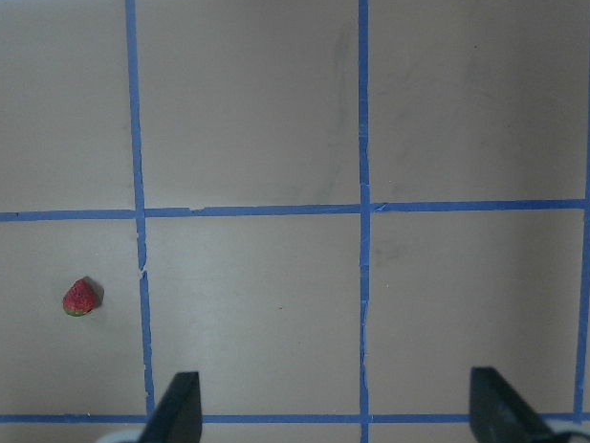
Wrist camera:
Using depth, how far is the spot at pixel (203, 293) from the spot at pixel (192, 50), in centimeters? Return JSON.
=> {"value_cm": 25.9}
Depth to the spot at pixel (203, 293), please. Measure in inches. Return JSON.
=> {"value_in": 19.3}
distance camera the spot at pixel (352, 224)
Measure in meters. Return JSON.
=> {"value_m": 0.476}
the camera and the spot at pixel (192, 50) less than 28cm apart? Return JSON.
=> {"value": false}
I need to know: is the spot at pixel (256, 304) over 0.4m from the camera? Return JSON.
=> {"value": true}
